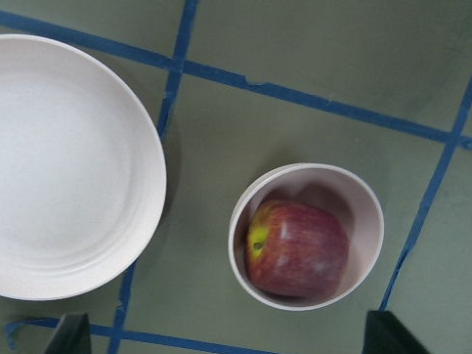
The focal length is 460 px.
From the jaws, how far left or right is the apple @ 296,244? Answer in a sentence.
I need to move sideways to line up with the apple @ 296,244, and the move is 60mm right.
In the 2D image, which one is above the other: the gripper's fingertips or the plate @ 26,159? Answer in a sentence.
The plate @ 26,159 appears above the gripper's fingertips in the 2D image.
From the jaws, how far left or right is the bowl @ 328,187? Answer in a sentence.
I need to move sideways to line up with the bowl @ 328,187, and the move is 92mm right.
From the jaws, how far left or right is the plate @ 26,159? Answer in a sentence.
I need to move sideways to line up with the plate @ 26,159, and the move is 145mm left.
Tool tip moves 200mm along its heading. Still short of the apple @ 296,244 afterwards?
No.
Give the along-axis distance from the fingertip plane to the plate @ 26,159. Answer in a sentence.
Moving straight along its axis, the tool tip reaches the level of the plate @ 26,159 after 206mm.
